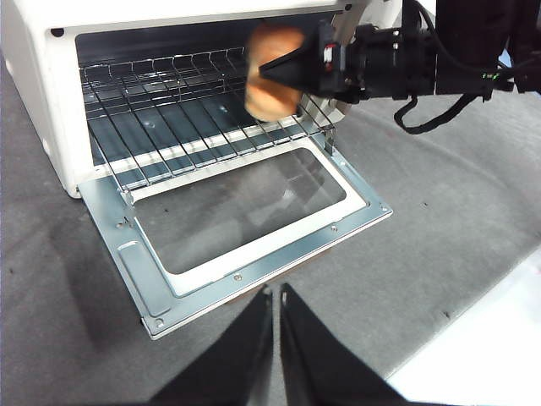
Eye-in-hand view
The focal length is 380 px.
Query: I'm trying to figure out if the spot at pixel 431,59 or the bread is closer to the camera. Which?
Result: the spot at pixel 431,59
